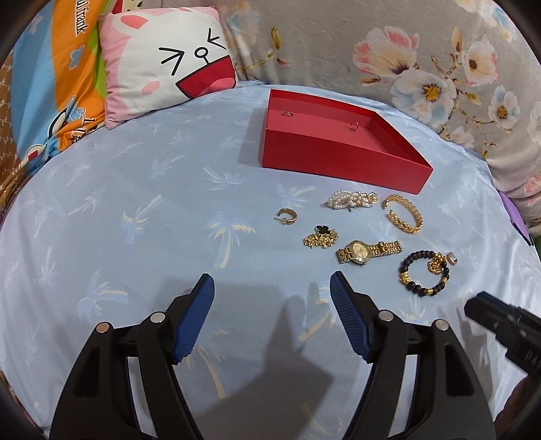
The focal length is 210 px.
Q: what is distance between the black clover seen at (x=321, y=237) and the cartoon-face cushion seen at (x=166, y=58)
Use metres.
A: roughly 0.463 m
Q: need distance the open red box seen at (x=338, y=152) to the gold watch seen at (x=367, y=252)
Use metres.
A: roughly 0.119 m
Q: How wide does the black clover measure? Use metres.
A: roughly 0.019 m
